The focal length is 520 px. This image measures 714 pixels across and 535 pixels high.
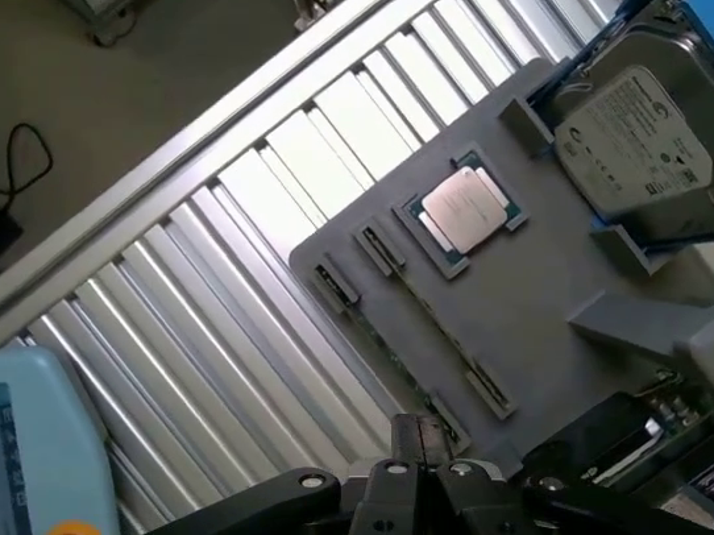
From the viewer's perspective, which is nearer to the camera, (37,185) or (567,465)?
(567,465)

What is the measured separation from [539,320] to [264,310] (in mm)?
176

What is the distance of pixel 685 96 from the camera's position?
0.19m

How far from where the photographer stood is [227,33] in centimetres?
117.4

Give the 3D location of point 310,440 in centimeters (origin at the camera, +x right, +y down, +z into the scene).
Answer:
(-3.0, 11.3, 33.6)

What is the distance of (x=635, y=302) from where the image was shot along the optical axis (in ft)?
0.91

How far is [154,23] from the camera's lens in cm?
118.6

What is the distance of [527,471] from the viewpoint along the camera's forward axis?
284 mm

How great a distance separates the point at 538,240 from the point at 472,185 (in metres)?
0.06

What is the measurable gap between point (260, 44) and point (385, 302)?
1014 mm

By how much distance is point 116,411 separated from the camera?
0.34 metres

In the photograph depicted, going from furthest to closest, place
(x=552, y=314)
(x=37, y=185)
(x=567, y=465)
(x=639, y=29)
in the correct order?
(x=37, y=185) → (x=552, y=314) → (x=567, y=465) → (x=639, y=29)

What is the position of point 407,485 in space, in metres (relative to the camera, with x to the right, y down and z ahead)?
(0.010, 0.043, 0.101)

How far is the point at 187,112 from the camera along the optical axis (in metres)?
1.18

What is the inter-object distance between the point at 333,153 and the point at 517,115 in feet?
0.38

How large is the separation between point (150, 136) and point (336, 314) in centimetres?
101.8

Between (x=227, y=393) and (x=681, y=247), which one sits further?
(x=227, y=393)

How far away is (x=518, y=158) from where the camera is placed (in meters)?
0.32

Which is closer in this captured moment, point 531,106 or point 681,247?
point 681,247

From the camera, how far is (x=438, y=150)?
0.33 m

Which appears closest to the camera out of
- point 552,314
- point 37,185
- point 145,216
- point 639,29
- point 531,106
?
point 639,29

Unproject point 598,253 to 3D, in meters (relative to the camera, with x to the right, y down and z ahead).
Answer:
(0.152, -0.009, 0.320)

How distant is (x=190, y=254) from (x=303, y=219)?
0.257 feet
